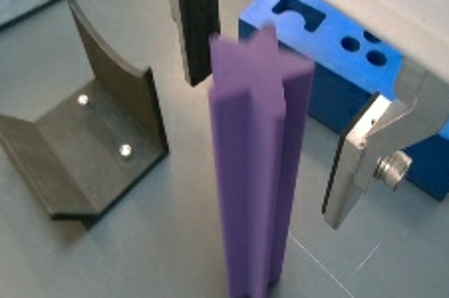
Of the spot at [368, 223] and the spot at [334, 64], the spot at [368, 223] is lower.
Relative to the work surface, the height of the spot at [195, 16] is 14.9 cm.
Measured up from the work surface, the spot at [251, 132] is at 13.5 cm.
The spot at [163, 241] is 0.0 cm above the work surface.
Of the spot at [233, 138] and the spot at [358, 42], the spot at [358, 42] is lower.
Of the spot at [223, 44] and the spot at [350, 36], the spot at [350, 36] is lower.
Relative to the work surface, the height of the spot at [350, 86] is 4.7 cm.
